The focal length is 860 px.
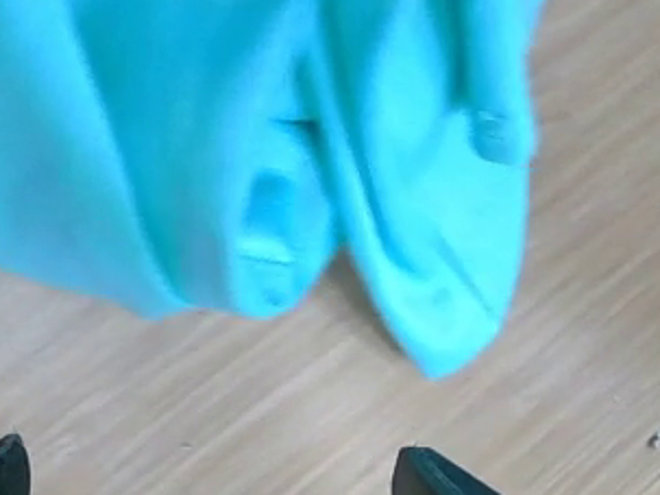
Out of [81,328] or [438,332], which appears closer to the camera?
[81,328]

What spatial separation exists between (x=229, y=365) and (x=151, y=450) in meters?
0.035

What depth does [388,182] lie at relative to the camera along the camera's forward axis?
8.53 inches

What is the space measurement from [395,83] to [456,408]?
6.54 inches

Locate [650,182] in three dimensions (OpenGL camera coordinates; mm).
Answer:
(125, 25, -357)

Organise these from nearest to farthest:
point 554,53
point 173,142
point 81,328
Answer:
point 173,142, point 81,328, point 554,53

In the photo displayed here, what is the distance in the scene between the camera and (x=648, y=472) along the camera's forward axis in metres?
0.448

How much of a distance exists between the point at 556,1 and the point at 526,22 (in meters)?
0.089

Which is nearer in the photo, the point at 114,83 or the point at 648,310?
the point at 114,83

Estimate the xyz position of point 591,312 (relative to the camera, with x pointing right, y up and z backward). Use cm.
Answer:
(10.7, -2.8, -36.5)

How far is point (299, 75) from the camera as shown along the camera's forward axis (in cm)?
19.4

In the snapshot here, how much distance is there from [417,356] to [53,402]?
0.384 ft

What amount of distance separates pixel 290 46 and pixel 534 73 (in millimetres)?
144

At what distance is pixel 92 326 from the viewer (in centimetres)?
22.3

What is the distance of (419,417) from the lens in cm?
32.0

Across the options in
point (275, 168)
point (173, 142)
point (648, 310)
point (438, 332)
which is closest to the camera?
point (173, 142)

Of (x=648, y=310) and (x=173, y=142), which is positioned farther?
(x=648, y=310)

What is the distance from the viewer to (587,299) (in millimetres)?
359

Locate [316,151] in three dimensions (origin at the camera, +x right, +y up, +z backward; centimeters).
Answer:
(-0.4, 2.2, -20.9)

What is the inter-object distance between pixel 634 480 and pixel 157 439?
0.291m

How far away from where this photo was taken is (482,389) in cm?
33.8

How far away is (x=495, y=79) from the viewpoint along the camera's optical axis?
20.9 cm

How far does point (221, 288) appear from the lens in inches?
7.16
